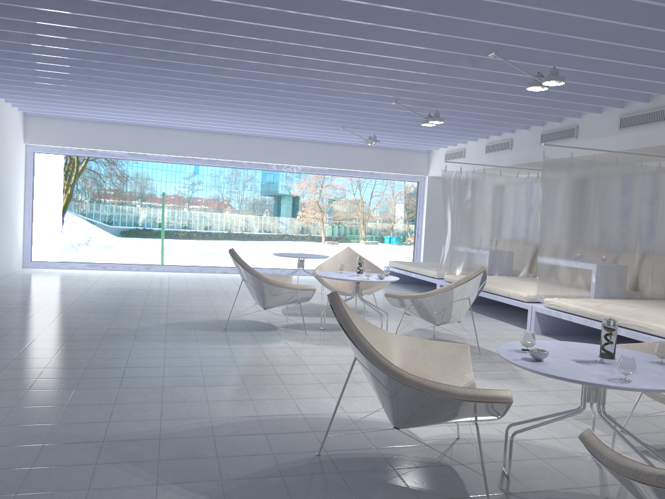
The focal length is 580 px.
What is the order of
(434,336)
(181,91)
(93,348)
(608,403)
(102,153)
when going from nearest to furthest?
(608,403) → (93,348) → (434,336) → (181,91) → (102,153)

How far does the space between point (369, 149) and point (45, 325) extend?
272 inches

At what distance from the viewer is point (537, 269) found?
599 cm

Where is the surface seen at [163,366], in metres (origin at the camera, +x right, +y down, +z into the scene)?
(-1.17, 0.81, 4.00)

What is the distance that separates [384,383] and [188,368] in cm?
210

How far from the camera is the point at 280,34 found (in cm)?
454

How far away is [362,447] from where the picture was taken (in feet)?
9.06

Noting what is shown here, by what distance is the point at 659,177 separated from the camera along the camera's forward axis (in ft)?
20.8

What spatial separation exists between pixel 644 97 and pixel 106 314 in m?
5.90

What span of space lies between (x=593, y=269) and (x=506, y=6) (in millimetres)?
3404

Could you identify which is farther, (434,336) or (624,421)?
(434,336)

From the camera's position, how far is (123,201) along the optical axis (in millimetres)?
11272

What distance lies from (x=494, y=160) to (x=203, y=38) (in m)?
5.37

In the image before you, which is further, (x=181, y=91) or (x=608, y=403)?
(x=181, y=91)

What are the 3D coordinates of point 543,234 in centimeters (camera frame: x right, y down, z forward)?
(220, -15, 601)

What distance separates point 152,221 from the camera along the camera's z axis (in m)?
11.4

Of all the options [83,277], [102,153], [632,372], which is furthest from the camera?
[102,153]

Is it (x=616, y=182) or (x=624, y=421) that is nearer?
(x=624, y=421)

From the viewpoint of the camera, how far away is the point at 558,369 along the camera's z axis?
2306mm

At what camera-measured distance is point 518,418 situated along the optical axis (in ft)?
10.9

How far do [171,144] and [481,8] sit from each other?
6985 mm

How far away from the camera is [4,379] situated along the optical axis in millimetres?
3507

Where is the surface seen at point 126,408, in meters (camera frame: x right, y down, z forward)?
(-1.11, 0.86, 3.12)
